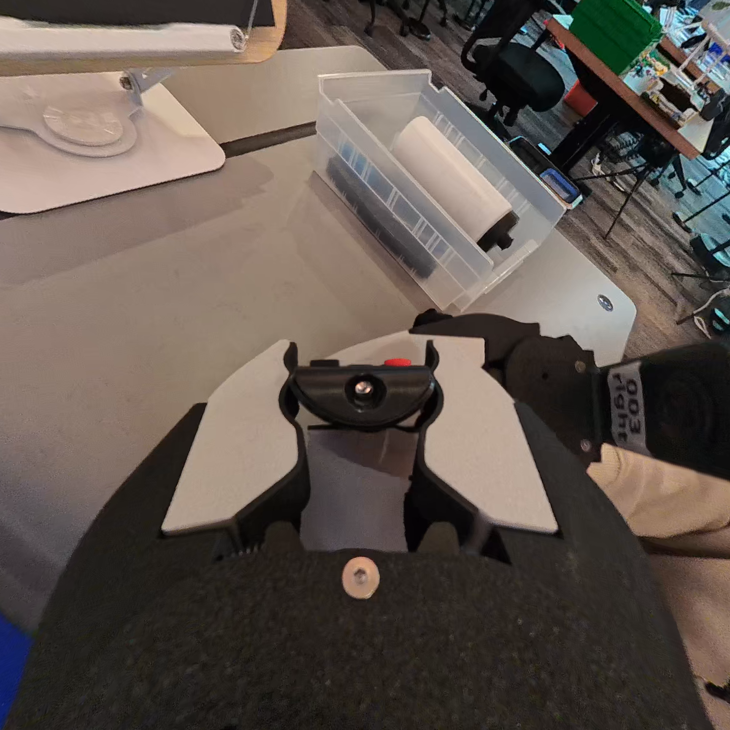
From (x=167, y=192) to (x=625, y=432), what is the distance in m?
0.434

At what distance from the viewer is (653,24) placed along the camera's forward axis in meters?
1.030

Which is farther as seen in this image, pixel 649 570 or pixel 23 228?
pixel 23 228

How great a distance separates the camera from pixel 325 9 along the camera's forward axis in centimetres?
210.5

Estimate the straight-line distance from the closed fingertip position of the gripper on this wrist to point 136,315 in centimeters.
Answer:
23.5

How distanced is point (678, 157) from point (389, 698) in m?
4.881

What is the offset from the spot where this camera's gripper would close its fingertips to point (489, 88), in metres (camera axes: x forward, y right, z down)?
(1.511, 0.676, -1.484)

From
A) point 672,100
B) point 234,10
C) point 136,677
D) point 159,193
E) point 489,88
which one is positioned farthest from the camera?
point 489,88

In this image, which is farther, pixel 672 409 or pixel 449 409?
pixel 672 409

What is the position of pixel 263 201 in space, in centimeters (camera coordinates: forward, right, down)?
(36.8, -12.2, -19.6)

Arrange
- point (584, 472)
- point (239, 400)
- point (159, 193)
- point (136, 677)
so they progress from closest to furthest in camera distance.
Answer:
point (136, 677)
point (584, 472)
point (239, 400)
point (159, 193)

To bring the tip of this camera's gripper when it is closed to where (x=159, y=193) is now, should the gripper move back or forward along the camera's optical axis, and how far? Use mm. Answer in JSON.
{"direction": "forward", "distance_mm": 180}

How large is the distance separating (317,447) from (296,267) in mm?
200

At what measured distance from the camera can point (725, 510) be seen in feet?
0.854

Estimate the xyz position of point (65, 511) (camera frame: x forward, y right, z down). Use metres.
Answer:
(0.203, -0.198, 0.097)

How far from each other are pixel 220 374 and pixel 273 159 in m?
0.307

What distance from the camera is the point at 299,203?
38.8cm

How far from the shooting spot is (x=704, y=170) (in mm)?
3601

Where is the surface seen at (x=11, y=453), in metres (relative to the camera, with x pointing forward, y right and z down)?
(0.205, -0.236, 0.059)

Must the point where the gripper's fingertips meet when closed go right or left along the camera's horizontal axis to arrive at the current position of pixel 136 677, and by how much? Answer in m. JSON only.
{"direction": "left", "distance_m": 0.028}

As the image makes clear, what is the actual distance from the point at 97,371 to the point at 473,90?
3243 millimetres

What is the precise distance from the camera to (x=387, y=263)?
400mm

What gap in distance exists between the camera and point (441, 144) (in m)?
0.421

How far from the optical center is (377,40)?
7.199 ft

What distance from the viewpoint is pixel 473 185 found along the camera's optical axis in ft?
1.355

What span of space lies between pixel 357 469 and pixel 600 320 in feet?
1.658

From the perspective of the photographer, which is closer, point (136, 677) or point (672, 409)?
point (136, 677)
